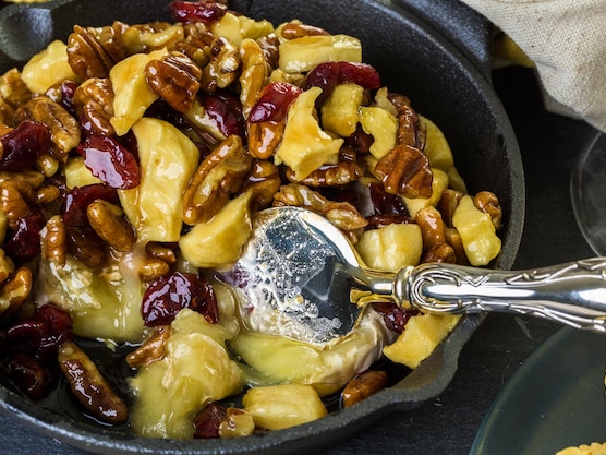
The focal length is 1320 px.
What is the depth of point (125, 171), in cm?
42.8
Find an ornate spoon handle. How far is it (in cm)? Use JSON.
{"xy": [537, 292], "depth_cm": 38.4}
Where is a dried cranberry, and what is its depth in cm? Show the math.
Location: (341, 76)
Edge pixels: (304, 81), (378, 73)
Apparent size = sqrt((378 - 304)^2 + (81 - 73)^2) = 74 px
Physical size: about 2.5 cm
Distance from the camera = focal length * physical size / apparent size = 1320 * 2.5 / 74 = 44.6 cm
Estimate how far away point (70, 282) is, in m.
0.436
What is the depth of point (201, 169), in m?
0.426
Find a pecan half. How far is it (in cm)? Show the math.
Location: (320, 206)
Edge pixels: (280, 190), (366, 224)
Apparent size = sqrt((366 - 280)^2 + (224 - 190)^2) = 92 px
Physical size: about 3.1 cm
Distance from the camera = focal length * physical size / apparent size = 1320 * 3.1 / 92 = 44.5 cm
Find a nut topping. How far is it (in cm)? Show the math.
Location: (216, 180)
Edge pixels: (186, 223), (241, 141)
Apparent size = sqrt((241 - 186)^2 + (223 - 141)^2) = 99 px
Physical size: about 3.2 cm
Distance from the camera = focal length * physical size / apparent size = 1320 * 3.2 / 99 = 42.7 cm
